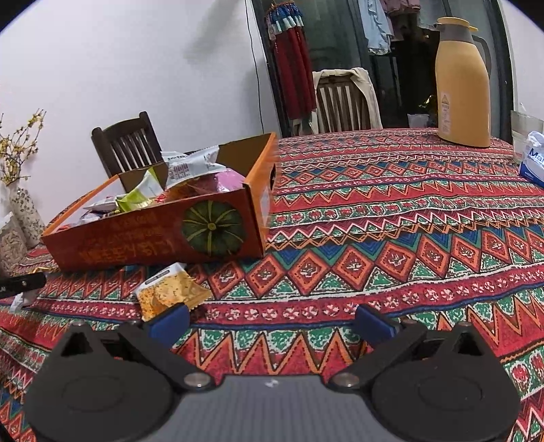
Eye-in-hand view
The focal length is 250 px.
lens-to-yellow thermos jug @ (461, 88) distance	36.6 centimetres
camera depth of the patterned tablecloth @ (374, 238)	21.4 centimetres
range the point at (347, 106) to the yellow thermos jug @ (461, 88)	114.3 centimetres
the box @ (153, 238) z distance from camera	21.9 centimetres
